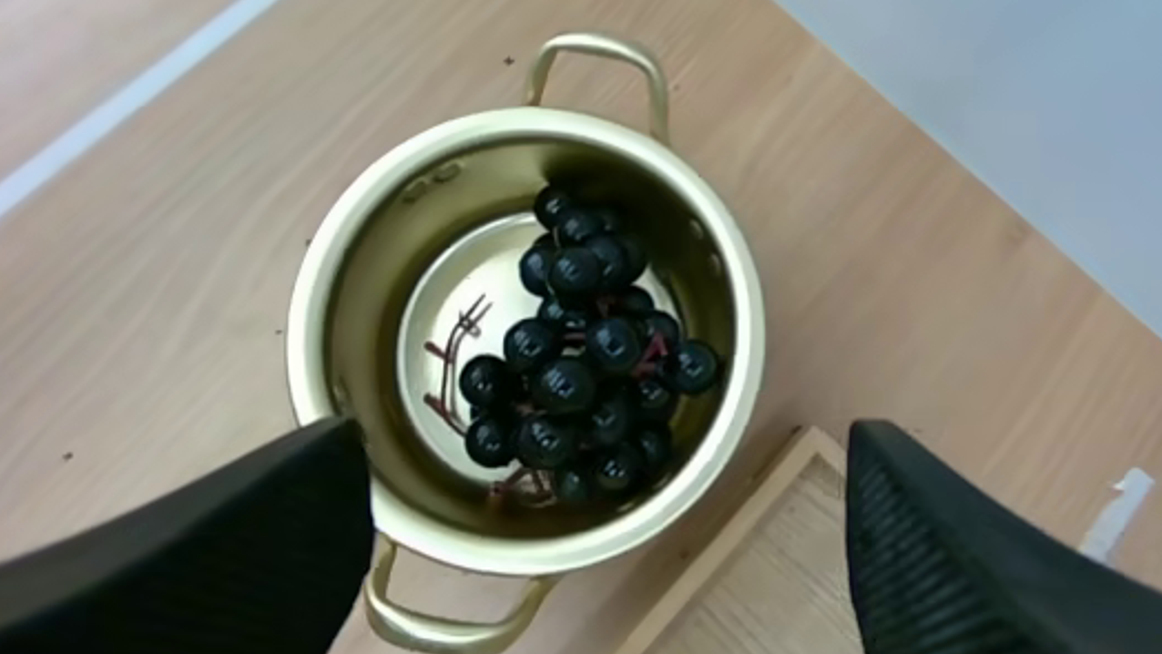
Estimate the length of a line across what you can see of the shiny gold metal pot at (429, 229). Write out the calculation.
Physical size ≈ 16.6 cm
Edge pixels: (385, 155), (649, 538)
Size in the image = sqrt((649 - 385)^2 + (538 - 155)^2) = 465 px
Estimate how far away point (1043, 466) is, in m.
0.381
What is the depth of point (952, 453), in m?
0.378
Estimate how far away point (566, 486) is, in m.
0.315
